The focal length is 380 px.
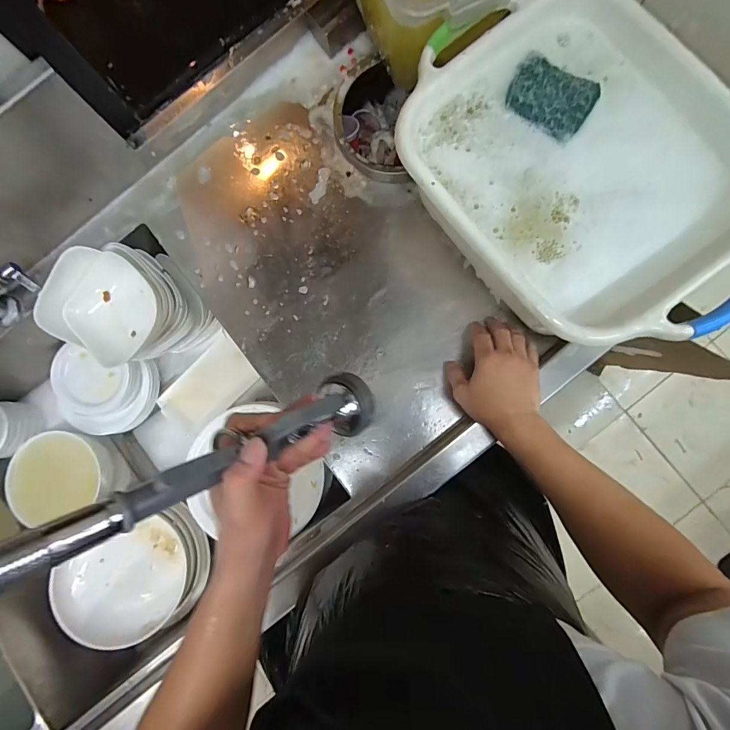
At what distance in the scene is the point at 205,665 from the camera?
1.047ft

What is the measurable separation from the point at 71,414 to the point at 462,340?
742mm

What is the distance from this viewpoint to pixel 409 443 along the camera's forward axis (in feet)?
1.877

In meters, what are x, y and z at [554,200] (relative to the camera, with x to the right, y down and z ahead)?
(0.228, -0.198, 0.460)

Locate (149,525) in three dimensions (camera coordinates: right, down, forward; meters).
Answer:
(-0.393, 0.293, 0.696)

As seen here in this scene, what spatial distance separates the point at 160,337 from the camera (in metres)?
0.620

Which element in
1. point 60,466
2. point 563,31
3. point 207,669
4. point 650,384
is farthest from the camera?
point 650,384

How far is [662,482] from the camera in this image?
127.1 centimetres

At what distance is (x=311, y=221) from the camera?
61.0cm

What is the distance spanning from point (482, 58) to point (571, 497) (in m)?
0.523

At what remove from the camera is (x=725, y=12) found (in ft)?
1.346

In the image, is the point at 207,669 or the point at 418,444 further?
the point at 418,444

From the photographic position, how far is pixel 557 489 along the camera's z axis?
0.429 m

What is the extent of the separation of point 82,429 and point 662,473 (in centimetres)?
164.6

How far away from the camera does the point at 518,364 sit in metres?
0.473

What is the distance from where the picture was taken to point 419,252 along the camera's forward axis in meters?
0.590

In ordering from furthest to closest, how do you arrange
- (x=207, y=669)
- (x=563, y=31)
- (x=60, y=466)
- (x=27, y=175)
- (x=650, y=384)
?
(x=650, y=384)
(x=60, y=466)
(x=27, y=175)
(x=563, y=31)
(x=207, y=669)

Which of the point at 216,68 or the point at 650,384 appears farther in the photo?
the point at 650,384

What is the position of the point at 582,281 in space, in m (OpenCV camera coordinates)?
(0.254, -0.097, 0.447)

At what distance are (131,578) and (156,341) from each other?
433 millimetres

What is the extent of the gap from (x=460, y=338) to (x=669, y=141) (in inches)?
13.13

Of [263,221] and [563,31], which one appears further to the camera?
[263,221]

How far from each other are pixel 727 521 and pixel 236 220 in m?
1.718
